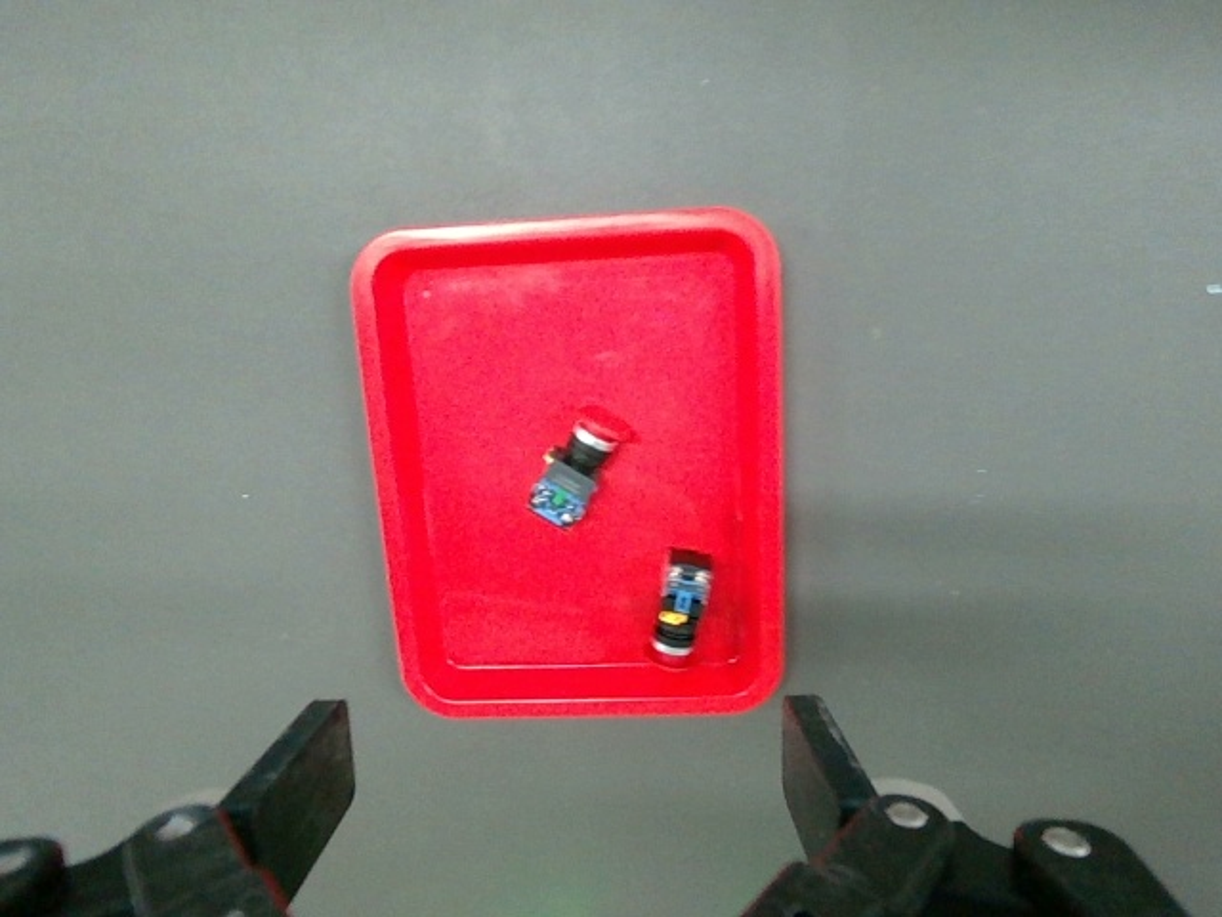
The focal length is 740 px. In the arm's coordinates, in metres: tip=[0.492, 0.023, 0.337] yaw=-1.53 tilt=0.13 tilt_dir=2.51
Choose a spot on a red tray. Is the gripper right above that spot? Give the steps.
Red tray: pixel (499, 329)
Spot straight below the gripper: (642, 462)
Gap right in the picture ≈ -0.094 m
Gap up in the picture ≈ 0.091 m
Picture right, in the arm's axes = (cos(yaw), sin(yaw)) = (cos(-1.53), sin(-1.53)) = (0.041, -0.999)
Picture up, in the arm's axes = (-sin(yaw), cos(yaw)) = (0.999, 0.041)
Move = gap right * picture right + gap up * picture up = -0.094 * (0.041, -0.999) + 0.091 * (0.999, 0.041) = (0.087, 0.098) m
Target = tip + move = (0.492, 0.023) + (0.087, 0.098) = (0.579, 0.121) m
Length of the move = sqrt(0.087^2 + 0.098^2) = 0.131 m
Lined up (within 0.02 m)? 0.131 >= 0.02, so no
